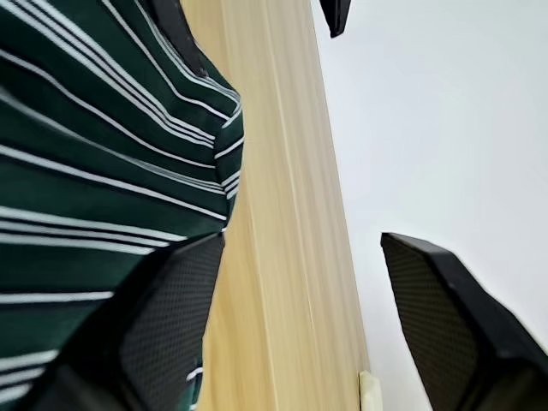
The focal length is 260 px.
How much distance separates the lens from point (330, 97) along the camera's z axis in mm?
660

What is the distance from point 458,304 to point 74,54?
0.173 meters

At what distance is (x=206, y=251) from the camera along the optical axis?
8.6 cm

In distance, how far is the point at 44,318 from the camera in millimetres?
102

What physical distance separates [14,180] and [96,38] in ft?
0.261

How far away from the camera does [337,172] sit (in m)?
0.663

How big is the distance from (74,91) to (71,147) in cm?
2.7

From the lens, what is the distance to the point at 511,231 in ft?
1.819

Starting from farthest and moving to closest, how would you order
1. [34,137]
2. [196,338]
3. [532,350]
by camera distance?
1. [34,137]
2. [196,338]
3. [532,350]

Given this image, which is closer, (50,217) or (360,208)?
(50,217)

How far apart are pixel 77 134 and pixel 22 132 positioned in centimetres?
2.3

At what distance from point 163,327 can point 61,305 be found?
7.7 centimetres

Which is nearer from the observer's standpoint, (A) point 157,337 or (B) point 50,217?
(A) point 157,337

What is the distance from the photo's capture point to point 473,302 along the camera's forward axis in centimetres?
5.7

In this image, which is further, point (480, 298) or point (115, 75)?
point (115, 75)

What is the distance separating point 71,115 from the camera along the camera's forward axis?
12.1cm

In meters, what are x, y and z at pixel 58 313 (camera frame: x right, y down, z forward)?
(-0.090, 0.039, 0.106)

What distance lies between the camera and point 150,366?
0.059 meters

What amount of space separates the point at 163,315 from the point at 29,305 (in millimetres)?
76

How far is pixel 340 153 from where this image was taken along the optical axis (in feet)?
2.161

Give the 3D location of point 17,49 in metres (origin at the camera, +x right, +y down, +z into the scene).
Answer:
(-0.101, -0.065, 0.097)

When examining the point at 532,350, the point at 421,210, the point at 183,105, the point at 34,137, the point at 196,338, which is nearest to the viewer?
the point at 532,350

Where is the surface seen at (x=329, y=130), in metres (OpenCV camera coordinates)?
(0.129, -0.222, 0.654)
